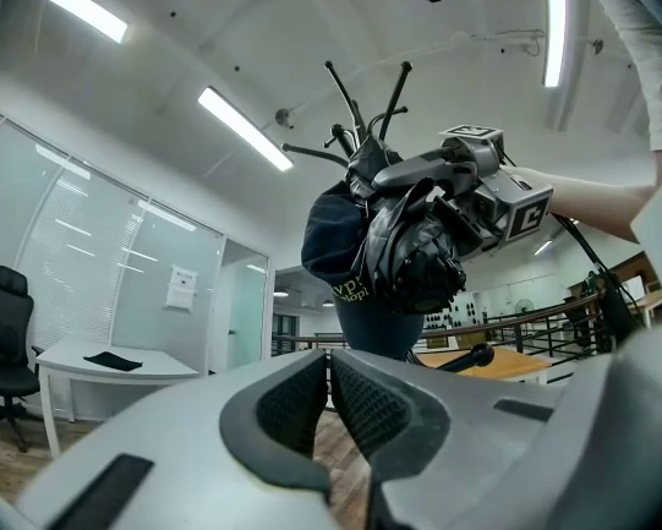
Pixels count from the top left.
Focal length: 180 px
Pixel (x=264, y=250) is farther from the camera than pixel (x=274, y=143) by 1.47 m.
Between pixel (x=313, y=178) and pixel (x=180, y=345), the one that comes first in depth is pixel (x=180, y=345).
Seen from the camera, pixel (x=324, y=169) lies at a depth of 2.75 m.
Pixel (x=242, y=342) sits 2.93 m from the camera.
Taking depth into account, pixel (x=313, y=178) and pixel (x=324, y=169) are 0.24 m apart.
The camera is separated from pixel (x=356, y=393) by 0.08 m.
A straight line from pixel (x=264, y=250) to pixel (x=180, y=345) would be 2.03 m long.
